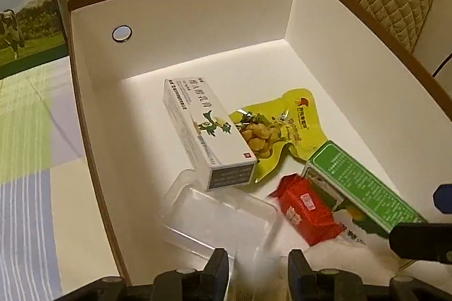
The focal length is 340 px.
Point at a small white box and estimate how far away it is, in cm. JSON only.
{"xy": [219, 154], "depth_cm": 24.6}
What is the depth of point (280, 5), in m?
0.353
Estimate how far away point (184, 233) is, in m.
0.266
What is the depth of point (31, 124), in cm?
29.8
